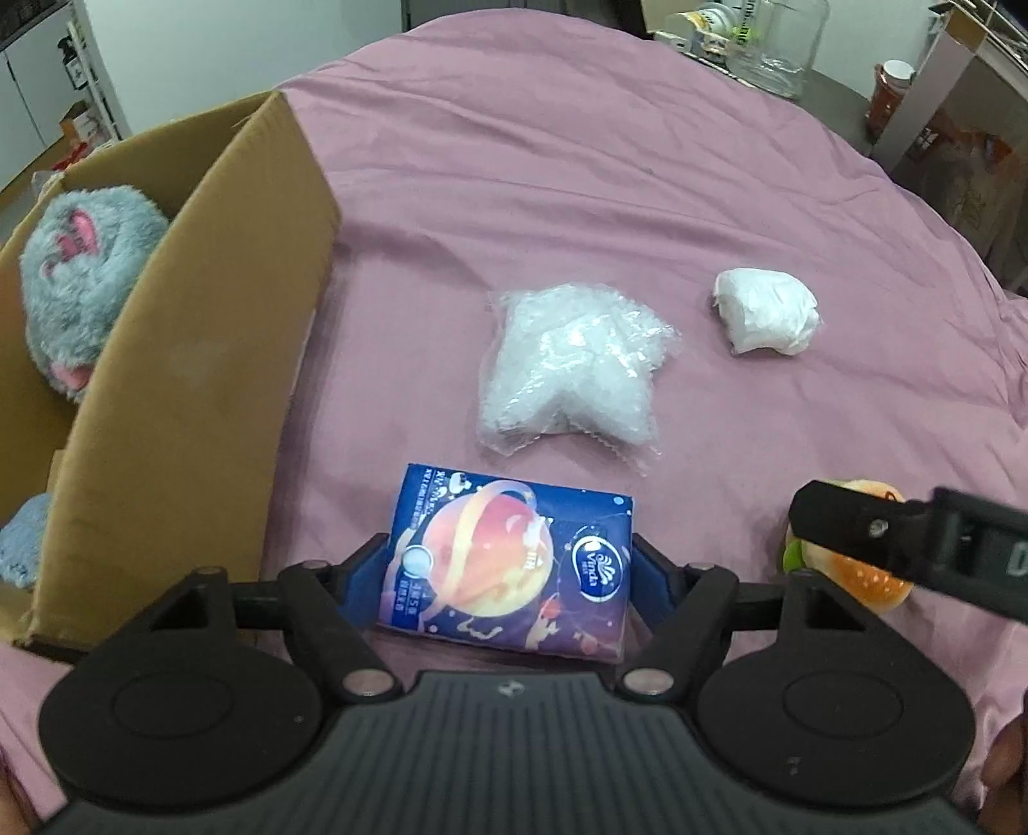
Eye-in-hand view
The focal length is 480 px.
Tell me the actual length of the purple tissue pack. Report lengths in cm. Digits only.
6.3
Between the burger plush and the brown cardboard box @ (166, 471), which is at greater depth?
burger plush
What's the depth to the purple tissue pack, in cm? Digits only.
11.7
